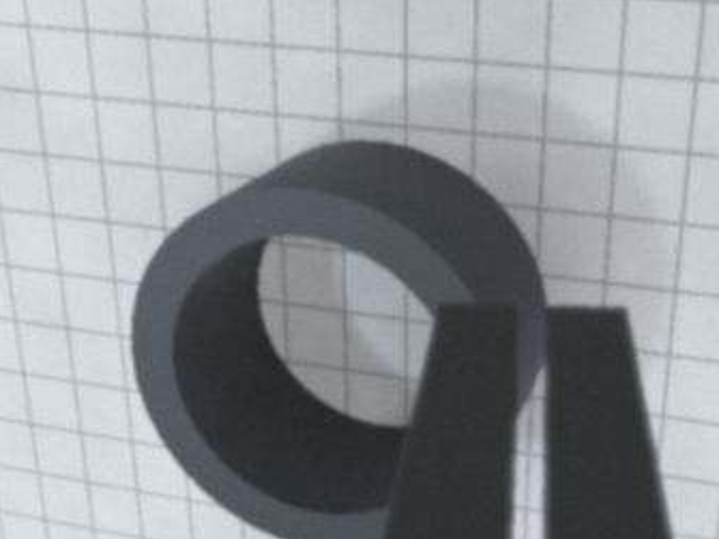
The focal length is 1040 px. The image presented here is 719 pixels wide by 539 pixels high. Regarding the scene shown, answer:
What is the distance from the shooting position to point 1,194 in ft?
1.11

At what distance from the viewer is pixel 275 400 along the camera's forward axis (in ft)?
1.02

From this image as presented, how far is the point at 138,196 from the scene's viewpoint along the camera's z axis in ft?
1.05

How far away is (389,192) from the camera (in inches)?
9.87

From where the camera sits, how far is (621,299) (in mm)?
275

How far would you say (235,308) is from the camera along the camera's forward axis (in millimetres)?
304
